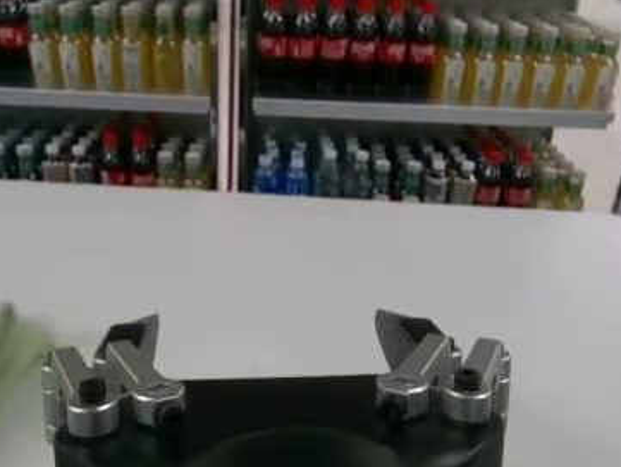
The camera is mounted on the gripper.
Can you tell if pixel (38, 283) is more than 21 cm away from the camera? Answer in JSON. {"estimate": true}
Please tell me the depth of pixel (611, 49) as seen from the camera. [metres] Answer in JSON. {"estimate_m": 1.390}
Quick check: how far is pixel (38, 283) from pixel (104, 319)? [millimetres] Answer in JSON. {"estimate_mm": 74}
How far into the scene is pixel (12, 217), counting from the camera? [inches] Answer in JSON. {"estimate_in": 20.3}
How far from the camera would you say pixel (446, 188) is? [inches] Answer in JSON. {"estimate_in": 58.1}
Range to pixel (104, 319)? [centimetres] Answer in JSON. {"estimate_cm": 38.5}
